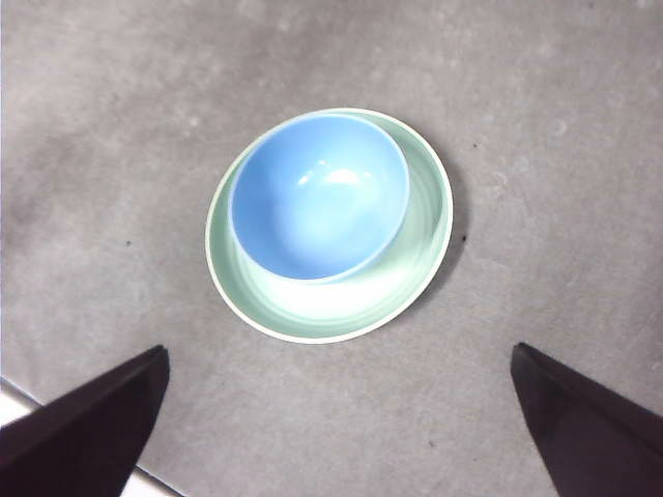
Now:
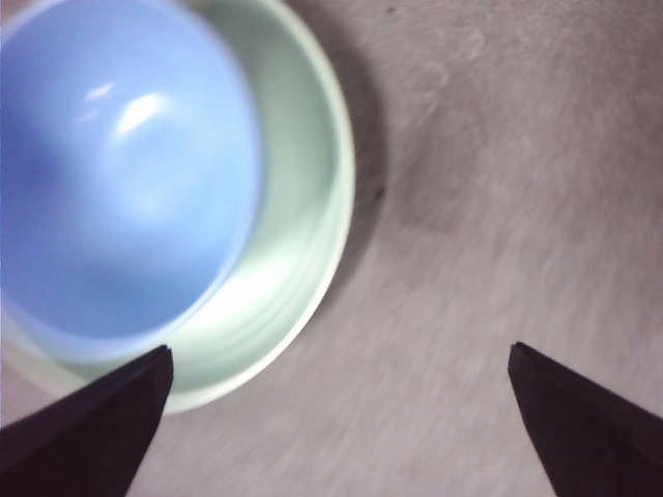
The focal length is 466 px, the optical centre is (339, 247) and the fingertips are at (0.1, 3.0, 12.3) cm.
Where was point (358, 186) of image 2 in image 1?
[452, 230]
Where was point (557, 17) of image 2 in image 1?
[570, 155]
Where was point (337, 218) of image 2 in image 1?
[439, 245]
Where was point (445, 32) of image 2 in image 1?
[506, 158]
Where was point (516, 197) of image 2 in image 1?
[549, 245]
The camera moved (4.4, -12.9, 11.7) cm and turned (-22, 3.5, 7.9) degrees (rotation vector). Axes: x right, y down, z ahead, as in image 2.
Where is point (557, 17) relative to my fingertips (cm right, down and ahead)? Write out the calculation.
Same point in image 1: (570, 155)
Lens distortion: small
Corrected for the turn = (570, 155) rotated by (22, -3.5, -7.9) degrees = (543, -87)
Shift in y = -87 - 17 = -104 px
Pixels from centre = -87 - 247 = -334 px
Depth = (focal length × move down - pixels from centre × move ahead) / shift = (466 × (-12.9) - (-334) × 11.7) / (-104) = (-6011.4 - (-3907.8)) / (-104) = -2103.6 / (-104) = 20.2 cm
Right of the camera = (x - centre x) × depth / focal length = (557 - 339) × 20.2 / 466 = 9.4 cm
Down from the camera = (y - centre y) × depth / focal length = (17 - 247) × 20.2 / 466 = -10.0 cm
From the fingertips = (right, down, depth) - fingertips = (9.4, -10.0, 20.2) - (0.1, 3.0, 12.3) = (9.3, -13.0, 7.9) cm
Between the fingers? no
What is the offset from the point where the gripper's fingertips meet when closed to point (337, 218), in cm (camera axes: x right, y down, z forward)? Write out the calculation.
Same point in image 1: (439, 245)
Lens distortion: small
Corrected for the turn = (439, 245) rotated by (22, -3.5, -7.9) degrees = (402, 45)
Shift in y = 45 - 218 = -173 px
Pixels from centre = 45 - 247 = -202 px
Depth = (focal length × move down - pixels from centre × move ahead) / shift = (466 × (-12.9) - (-202) × 11.7) / (-173) = (-6011.4 - (-2363.4)) / (-173) = -3648 / (-173) = 21.1 cm
Right of the camera = (x - centre x) × depth / focal length = (337 - 339) × 21.1 / 466 = -0.1 cm
Down from the camera = (y - centre y) × depth / focal length = (218 - 247) × 21.1 / 466 = -1.3 cm
From the fingertips = (right, down, depth) - fingertips = (-0.1, -1.3, 21.1) - (0.1, 3.0, 12.3) = (-0.2, -4.3, 8.8) cm
Between the fingers? no
